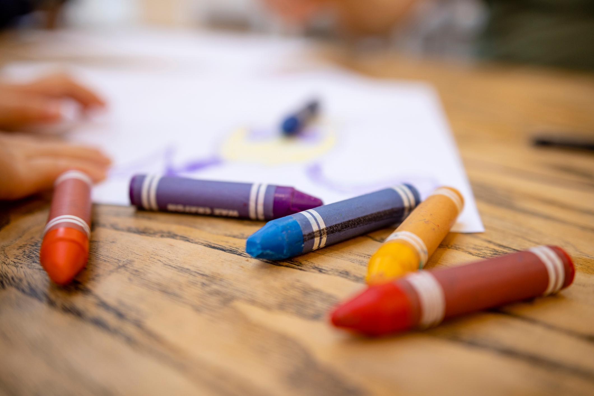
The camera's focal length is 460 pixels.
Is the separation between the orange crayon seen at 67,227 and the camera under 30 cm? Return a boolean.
True
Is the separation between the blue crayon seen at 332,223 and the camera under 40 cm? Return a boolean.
True
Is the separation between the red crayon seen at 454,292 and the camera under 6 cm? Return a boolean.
False
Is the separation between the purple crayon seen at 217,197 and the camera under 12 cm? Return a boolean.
False
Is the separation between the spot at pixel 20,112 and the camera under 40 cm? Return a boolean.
True
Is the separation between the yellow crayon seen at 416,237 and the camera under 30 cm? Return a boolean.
True
